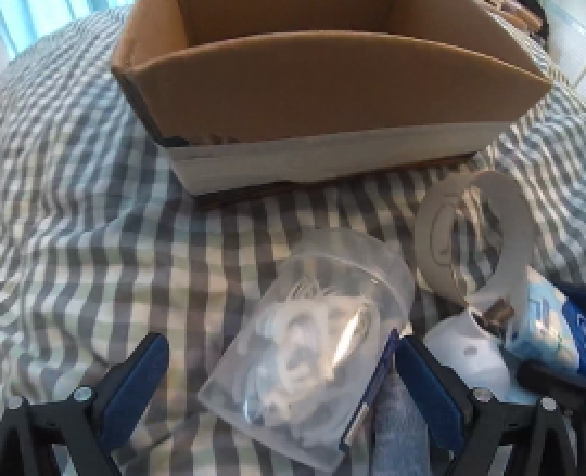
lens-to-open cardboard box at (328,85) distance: 8 cm
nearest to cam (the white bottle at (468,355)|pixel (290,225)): the white bottle at (468,355)
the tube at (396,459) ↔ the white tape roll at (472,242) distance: 14 cm
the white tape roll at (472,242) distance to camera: 16 cm
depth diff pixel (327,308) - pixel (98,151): -5 cm
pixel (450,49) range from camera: 7 cm
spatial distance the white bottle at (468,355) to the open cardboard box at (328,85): 12 cm
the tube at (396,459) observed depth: 9 cm
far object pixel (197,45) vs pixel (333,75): pixel (197,45)
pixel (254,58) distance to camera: 7 cm
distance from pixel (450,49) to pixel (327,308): 11 cm
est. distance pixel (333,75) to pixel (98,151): 16 cm
